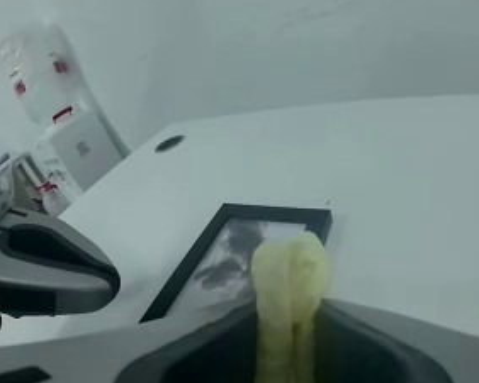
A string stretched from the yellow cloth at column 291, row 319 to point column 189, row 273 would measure 14.2 centimetres.
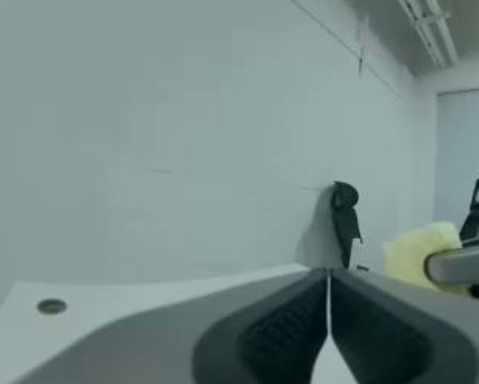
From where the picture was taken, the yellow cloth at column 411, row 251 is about 16.2 centimetres away.
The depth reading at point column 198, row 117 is 99.2 centimetres.
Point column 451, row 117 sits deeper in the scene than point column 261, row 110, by 77.9 centimetres.
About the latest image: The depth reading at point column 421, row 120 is 221.2 centimetres.
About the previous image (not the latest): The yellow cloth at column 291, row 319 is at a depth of 9.1 centimetres.
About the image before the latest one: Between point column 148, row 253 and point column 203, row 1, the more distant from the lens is point column 203, row 1.
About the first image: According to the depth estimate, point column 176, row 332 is 7.8 centimetres from the camera.
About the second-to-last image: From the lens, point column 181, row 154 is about 47.4 centimetres away.
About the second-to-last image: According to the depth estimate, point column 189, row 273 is 21.7 centimetres from the camera.
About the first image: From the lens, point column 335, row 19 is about 51.8 centimetres away.
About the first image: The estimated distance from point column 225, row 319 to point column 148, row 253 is 21.6 centimetres.
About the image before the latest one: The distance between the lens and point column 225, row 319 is 9.0 centimetres.
